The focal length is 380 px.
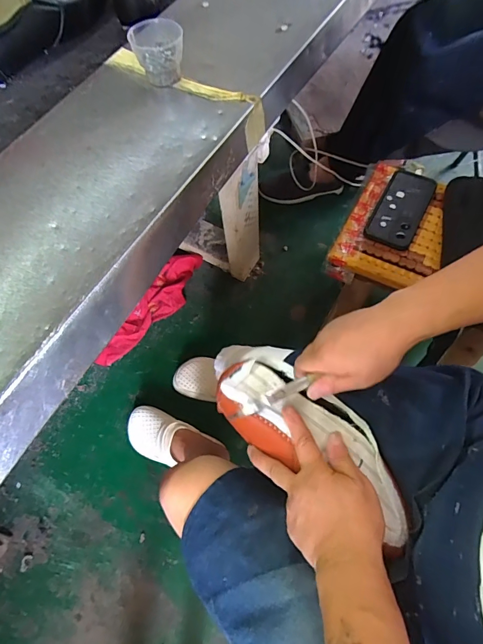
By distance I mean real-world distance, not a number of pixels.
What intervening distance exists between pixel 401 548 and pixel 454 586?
0.106m

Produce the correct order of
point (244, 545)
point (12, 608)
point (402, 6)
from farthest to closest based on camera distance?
point (402, 6) > point (12, 608) > point (244, 545)

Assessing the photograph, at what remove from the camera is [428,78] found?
0.795m

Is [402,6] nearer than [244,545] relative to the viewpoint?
No

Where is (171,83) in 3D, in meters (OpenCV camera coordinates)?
(-0.087, -0.296, 0.470)

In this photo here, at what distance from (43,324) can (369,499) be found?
348mm

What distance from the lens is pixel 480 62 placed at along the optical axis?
75.4cm

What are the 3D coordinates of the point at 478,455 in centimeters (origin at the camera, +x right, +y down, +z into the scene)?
(23.0, 13.0, 36.7)

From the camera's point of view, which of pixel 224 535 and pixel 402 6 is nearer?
pixel 224 535

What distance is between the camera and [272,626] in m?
0.354

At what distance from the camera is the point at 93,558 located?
0.878 metres

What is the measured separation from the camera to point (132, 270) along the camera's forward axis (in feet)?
1.247

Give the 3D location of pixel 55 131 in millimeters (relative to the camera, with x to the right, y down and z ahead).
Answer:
(-224, -230, 455)

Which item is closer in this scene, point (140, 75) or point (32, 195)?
point (32, 195)

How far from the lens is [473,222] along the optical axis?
2.076ft

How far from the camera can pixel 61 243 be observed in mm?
390

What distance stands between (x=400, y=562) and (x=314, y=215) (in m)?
1.105

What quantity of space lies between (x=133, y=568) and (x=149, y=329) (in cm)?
59.6

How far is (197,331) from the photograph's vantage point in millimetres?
1117

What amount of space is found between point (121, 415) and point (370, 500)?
0.805m

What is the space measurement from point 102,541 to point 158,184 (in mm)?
859

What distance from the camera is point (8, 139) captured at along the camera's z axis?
51.4 centimetres

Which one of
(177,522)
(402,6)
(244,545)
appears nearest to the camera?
(244,545)
